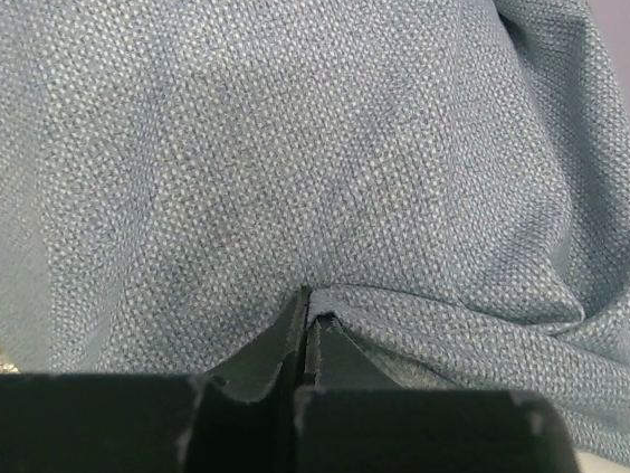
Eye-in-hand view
In this image, is the spot at pixel 556,384 over 230 millimetres away from the camera?
nope
In this image, is the spot at pixel 540,252 over 100 millimetres away from the camera?
yep
In this image, is the spot at pixel 199,261 over 64 millimetres away from the camera?
yep
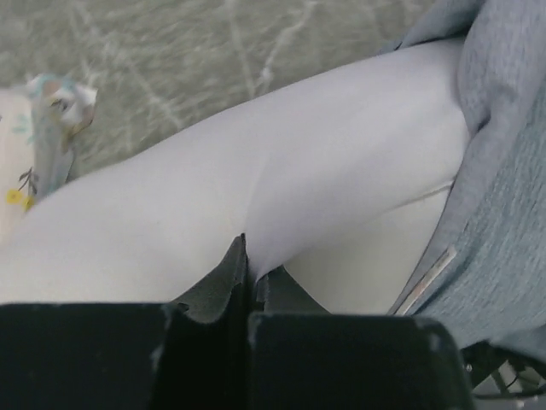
In this image, is the spot at pixel 245,97 over 300 millimetres away from the camera?
yep
In this image, is the spot at pixel 37,180 over 200 millimetres away from the camera?
yep
In this image, is the spot at pixel 212,14 over 250 millimetres away from the camera?
yep
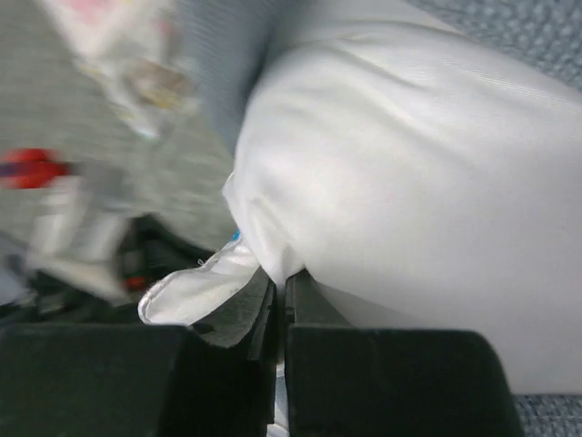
In this image, is the spot at pixel 332,320 over 50 millimetres away from the camera?
yep
In this image, is the spot at pixel 515,331 over 300 millimetres away from the camera?
nope
In this image, is the spot at pixel 266,220 over 76 millimetres away from the camera?
yep
